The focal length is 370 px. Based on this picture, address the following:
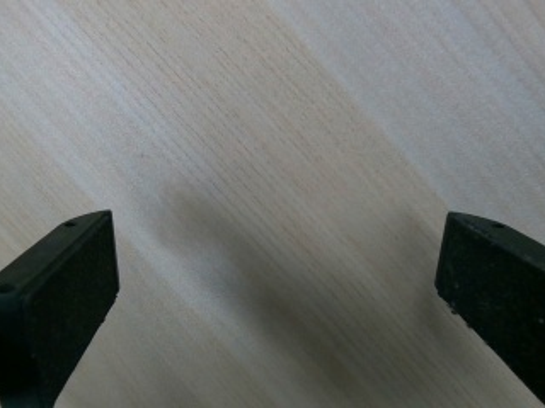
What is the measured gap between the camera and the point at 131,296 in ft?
0.400

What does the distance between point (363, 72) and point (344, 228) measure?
4.5cm

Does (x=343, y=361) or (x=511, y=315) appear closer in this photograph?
(x=511, y=315)

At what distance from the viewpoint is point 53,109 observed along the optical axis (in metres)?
0.113

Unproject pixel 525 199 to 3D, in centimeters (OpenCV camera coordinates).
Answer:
(7.1, -0.1, 10.9)

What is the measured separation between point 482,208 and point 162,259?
9.8cm

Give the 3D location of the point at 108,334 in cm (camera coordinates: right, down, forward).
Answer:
(-5.7, 4.5, 12.5)

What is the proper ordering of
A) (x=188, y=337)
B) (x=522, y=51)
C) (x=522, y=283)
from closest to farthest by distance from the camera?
(x=522, y=283)
(x=522, y=51)
(x=188, y=337)

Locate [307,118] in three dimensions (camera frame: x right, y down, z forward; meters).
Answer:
(0.010, -0.025, 0.109)

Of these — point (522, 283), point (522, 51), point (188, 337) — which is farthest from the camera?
point (188, 337)

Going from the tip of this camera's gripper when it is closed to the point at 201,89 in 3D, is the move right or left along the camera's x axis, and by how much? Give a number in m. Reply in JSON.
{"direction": "left", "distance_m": 0.021}

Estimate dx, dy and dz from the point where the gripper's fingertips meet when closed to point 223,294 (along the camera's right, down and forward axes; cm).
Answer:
(-1.6, 2.3, 0.7)

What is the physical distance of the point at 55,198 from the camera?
117mm

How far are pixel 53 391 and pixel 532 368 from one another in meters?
0.083

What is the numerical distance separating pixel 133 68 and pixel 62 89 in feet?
0.081

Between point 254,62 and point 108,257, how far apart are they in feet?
0.221

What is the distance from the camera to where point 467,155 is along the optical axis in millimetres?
108

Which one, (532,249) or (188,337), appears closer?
(532,249)

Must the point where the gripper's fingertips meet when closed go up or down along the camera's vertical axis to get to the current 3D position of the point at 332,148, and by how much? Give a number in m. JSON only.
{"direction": "up", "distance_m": 0.023}

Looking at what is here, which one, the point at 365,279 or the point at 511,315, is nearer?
the point at 511,315

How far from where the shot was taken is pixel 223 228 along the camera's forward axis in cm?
11.6

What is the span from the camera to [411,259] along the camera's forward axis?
114mm

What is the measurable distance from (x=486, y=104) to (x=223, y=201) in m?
0.079

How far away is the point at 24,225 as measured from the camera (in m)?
0.120

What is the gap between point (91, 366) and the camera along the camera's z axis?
12.7cm

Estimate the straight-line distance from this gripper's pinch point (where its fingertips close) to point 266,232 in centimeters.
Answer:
0.4

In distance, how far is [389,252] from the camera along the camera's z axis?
0.114 meters
